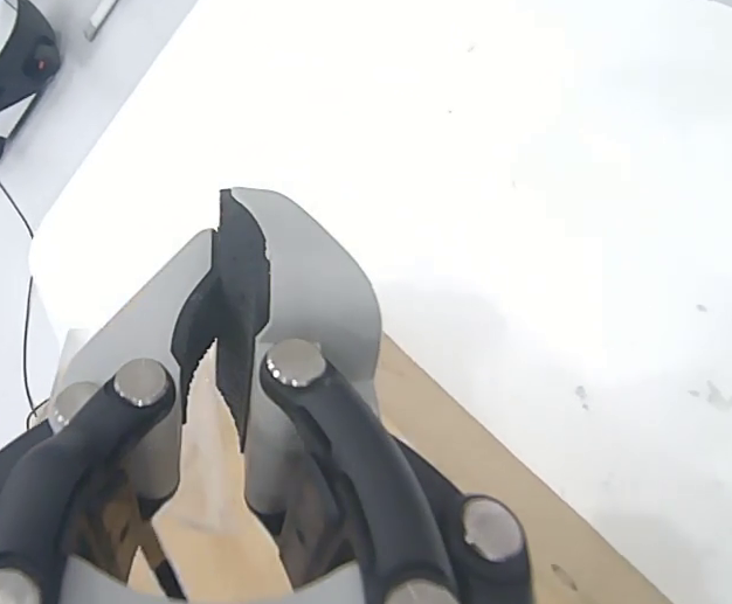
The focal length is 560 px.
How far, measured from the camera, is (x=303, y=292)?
0.324 feet

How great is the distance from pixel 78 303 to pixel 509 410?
1.570 feet

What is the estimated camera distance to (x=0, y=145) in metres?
1.905

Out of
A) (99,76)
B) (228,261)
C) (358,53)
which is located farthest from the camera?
(99,76)

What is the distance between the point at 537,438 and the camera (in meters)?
0.371

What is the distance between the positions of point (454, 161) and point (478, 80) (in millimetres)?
67

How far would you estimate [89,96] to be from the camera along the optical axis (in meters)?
1.767

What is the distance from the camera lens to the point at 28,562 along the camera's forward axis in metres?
0.056

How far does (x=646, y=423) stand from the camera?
0.349 meters

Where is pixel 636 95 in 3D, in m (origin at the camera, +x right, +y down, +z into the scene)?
(0.166, -0.129, 0.382)

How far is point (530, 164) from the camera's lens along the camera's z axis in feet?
1.329

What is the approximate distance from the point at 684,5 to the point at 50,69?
213.7cm

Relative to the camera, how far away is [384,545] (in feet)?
0.225

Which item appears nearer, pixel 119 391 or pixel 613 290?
pixel 119 391

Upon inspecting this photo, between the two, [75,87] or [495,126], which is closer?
[495,126]

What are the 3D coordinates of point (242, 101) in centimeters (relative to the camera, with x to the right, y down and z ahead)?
(-12.8, -20.4, 55.1)

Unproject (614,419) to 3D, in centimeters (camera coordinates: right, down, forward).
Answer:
(13.3, 6.5, 35.6)

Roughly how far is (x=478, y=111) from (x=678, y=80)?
12.2cm

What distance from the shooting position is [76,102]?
1.793 metres

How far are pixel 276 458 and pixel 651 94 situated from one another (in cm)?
37.7

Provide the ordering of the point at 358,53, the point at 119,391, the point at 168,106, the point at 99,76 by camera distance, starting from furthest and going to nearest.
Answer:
the point at 99,76
the point at 168,106
the point at 358,53
the point at 119,391

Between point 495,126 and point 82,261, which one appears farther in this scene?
point 82,261

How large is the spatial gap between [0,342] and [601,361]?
1.902 meters
